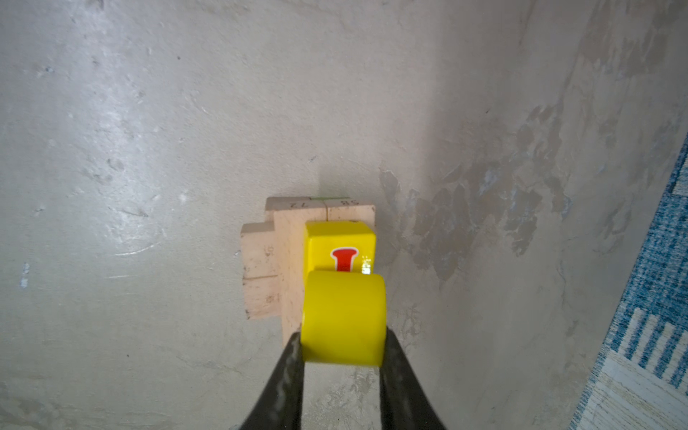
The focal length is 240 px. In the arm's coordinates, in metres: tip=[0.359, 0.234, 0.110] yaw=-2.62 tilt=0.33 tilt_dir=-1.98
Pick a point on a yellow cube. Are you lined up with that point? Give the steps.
Yellow cube: at (340, 242)
Where the gripper would land: (337, 350)
Gap right in the picture ≈ 0.006 m
Gap up in the picture ≈ 0.036 m
Picture right, in the arm's axes = (cos(yaw), sin(yaw)) = (cos(-2.62), sin(-2.62)) = (-0.867, -0.498)
Picture up, in the arm's axes = (-sin(yaw), cos(yaw)) = (0.498, -0.867)
Move = gap right × picture right + gap up × picture up = 0.006 × (-0.867, -0.498) + 0.036 × (0.498, -0.867) = (0.013, -0.034) m
Target = tip + move = (0.359, 0.234) + (0.013, -0.034) = (0.372, 0.200) m
Distance to move = √(0.013² + (-0.034)²) = 0.036 m
Lined up (within 0.02 m)? 0.036 ≥ 0.02, so no
